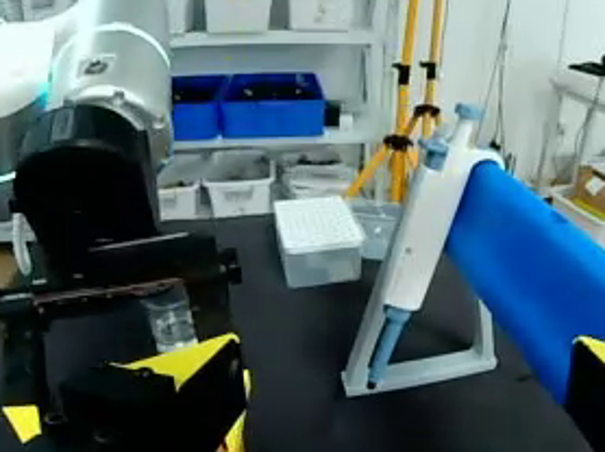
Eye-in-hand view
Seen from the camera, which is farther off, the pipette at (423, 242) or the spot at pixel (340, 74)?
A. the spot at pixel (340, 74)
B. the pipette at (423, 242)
A. the spot at pixel (340, 74)
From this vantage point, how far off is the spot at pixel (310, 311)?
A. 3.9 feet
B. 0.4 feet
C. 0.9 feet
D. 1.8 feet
D. 1.8 feet
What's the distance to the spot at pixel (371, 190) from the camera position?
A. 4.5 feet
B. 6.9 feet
B. 6.9 feet
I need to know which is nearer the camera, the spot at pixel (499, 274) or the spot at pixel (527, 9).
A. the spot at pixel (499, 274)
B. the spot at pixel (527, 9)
A. the spot at pixel (499, 274)
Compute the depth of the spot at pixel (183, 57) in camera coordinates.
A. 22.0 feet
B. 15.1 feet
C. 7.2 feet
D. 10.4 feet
C. 7.2 feet
